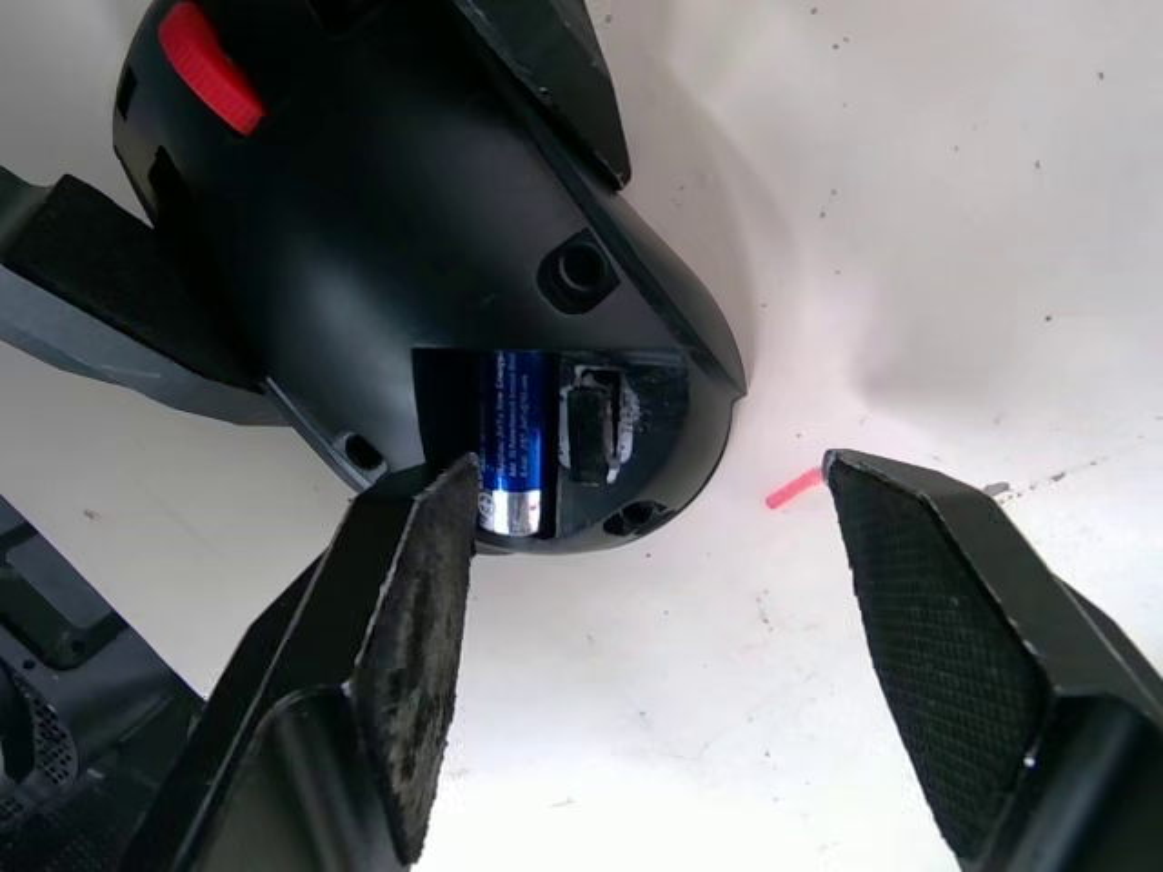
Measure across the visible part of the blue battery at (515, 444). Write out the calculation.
Real size ≈ 1.0 cm
Opposite edges: (480, 444), (546, 444)
Size in pixels = 546 − 480 = 66 px
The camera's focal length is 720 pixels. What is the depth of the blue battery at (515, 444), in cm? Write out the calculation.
Distance from the camera = focal length × real size / size in pixels = 720 × 1.0 / 66 = 10.9 cm
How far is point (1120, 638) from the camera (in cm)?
6.2
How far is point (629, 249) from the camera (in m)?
0.090
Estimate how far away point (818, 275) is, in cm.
11.7
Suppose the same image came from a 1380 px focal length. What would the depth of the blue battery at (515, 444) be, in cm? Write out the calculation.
Distance from the camera = focal length × real size / size in pixels = 1380 × 1.0 / 66 = 20.9 cm
